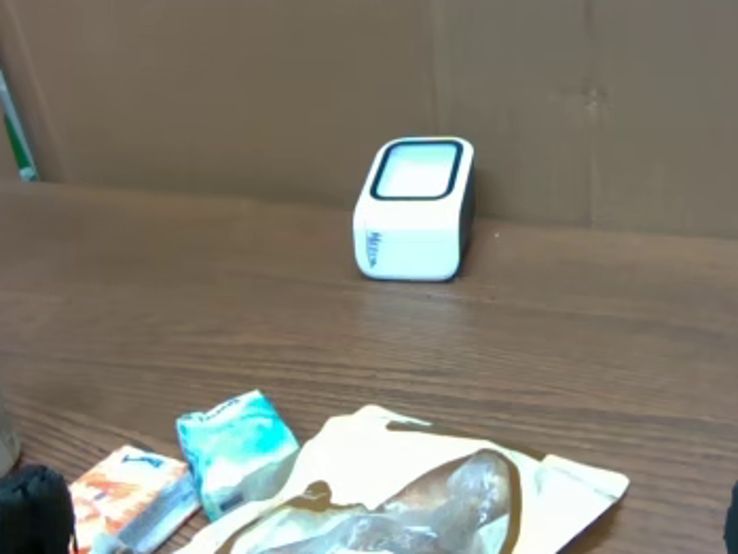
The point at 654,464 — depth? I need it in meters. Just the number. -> 0.351
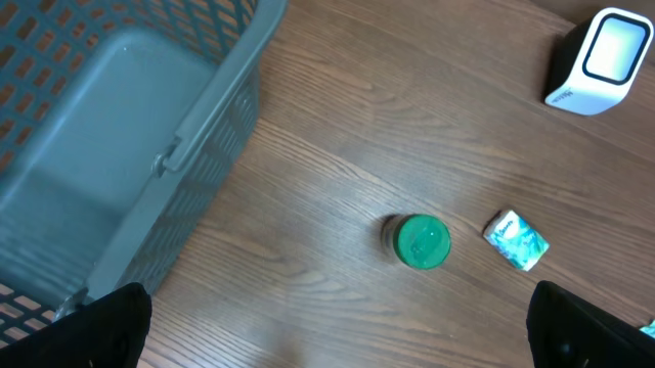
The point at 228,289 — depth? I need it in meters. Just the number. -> 0.453
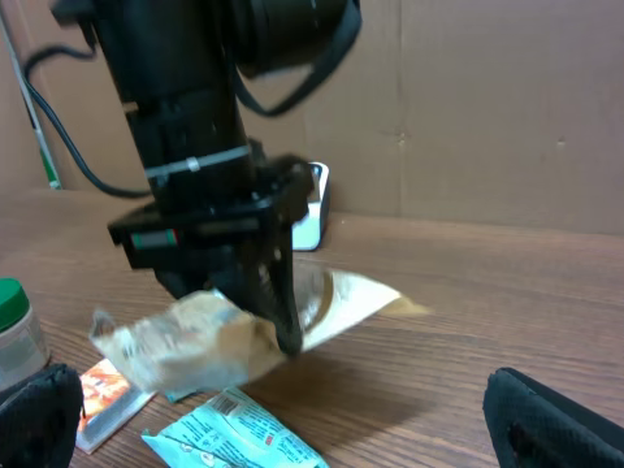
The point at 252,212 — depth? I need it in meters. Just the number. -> 0.203
